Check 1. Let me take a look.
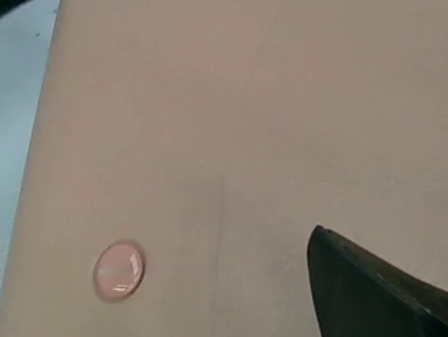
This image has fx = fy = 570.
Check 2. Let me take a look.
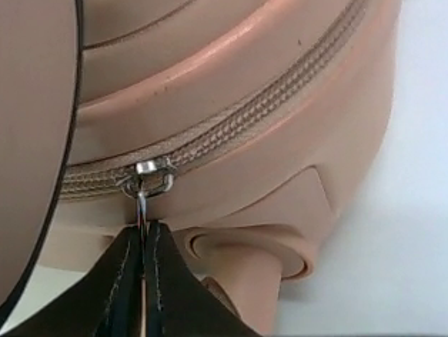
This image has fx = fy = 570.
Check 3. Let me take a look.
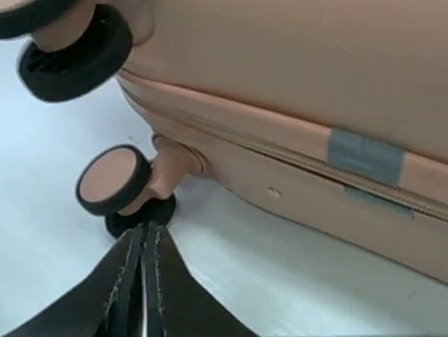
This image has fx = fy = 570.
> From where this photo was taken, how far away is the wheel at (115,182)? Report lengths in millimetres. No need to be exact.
350 mm
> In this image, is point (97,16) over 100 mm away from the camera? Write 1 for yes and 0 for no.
1
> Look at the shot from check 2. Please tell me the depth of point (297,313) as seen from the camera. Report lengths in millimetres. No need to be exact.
218 mm
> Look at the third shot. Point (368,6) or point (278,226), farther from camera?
Point (278,226)
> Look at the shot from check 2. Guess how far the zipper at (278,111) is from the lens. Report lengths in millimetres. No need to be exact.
147 mm
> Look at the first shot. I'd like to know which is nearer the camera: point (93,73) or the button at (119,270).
The button at (119,270)
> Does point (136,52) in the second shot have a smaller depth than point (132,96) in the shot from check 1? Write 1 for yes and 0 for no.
1
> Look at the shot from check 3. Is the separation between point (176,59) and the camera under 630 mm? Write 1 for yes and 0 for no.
1
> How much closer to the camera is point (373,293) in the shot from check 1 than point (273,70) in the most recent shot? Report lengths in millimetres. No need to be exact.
127 mm
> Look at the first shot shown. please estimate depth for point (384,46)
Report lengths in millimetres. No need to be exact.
240 mm
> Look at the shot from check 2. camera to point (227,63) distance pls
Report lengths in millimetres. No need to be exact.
126 mm
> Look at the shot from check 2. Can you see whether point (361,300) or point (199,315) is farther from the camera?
Point (361,300)
